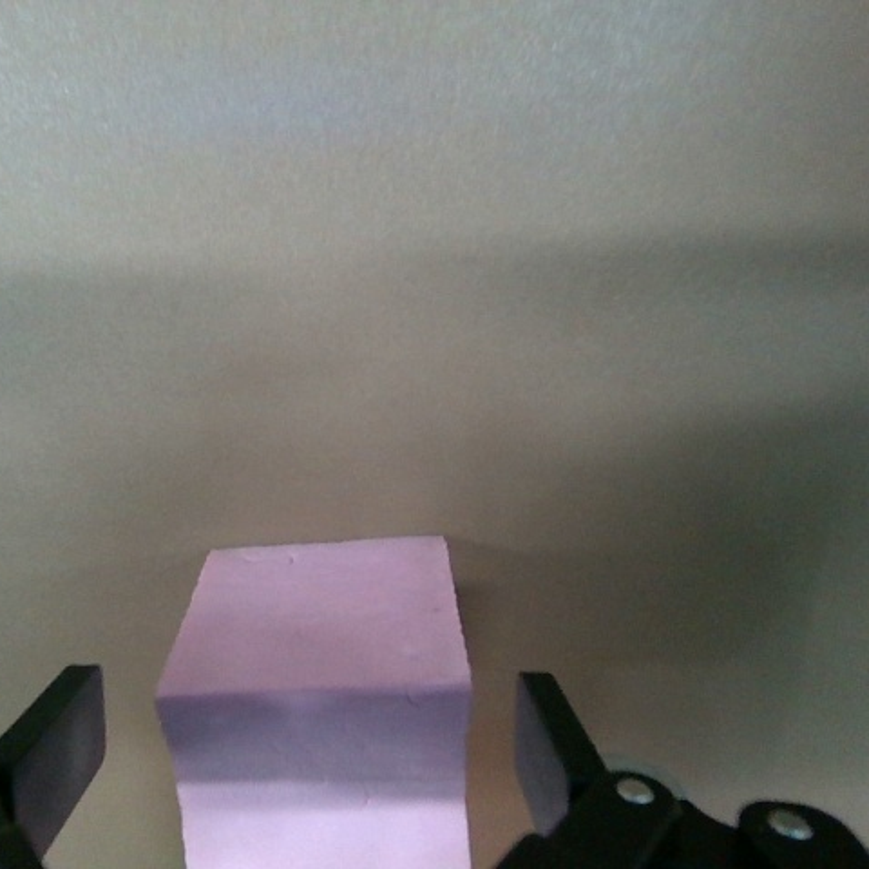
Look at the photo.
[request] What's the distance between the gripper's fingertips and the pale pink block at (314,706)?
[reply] Around 31 mm.
